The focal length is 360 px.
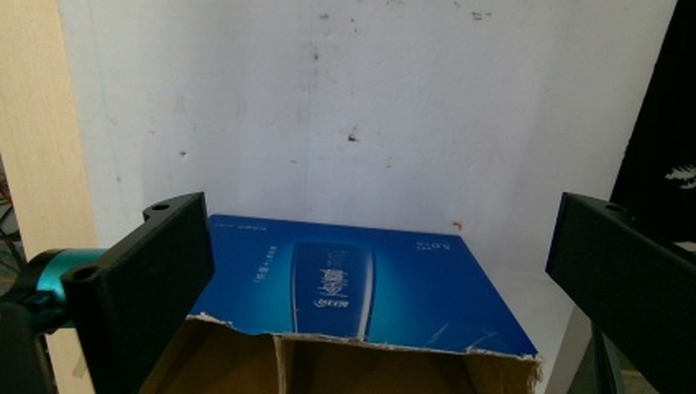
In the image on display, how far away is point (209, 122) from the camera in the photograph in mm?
319

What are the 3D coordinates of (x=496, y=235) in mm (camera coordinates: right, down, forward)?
(150, 39, 359)

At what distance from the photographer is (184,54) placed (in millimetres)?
301

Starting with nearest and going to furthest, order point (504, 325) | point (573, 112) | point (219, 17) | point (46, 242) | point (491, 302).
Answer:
point (504, 325) < point (491, 302) < point (219, 17) < point (573, 112) < point (46, 242)

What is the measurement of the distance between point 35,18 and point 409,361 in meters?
0.431

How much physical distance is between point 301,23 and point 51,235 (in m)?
0.322

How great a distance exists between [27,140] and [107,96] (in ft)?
0.297

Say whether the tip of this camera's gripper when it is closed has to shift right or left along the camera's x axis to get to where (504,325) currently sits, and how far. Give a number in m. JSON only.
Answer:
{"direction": "right", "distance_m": 0.090}

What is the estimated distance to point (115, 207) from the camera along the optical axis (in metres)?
0.344

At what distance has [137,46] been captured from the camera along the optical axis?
298mm

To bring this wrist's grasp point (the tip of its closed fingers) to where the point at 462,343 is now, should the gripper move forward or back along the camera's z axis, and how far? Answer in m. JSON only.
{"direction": "forward", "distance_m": 0.090}

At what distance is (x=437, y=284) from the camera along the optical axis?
0.864ft

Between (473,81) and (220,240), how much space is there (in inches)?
10.04

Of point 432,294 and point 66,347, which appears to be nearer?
point 432,294

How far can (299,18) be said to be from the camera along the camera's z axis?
293 millimetres

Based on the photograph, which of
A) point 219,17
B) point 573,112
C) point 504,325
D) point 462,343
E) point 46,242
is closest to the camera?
point 462,343

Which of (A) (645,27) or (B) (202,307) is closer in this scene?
(B) (202,307)

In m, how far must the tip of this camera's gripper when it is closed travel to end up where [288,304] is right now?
0.130

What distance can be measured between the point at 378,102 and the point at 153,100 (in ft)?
0.652

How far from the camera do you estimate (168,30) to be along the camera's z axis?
29.5cm

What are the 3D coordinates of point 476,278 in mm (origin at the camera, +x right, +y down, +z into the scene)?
(101, 64, 279)

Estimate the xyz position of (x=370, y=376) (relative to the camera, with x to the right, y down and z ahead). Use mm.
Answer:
(19, 153, 303)

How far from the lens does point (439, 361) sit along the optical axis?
32.6 centimetres

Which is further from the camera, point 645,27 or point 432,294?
point 645,27

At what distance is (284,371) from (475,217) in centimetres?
23.2

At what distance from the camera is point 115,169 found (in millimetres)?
333

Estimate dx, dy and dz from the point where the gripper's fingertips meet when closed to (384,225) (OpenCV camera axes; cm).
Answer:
(2.7, 2.1, 24.0)
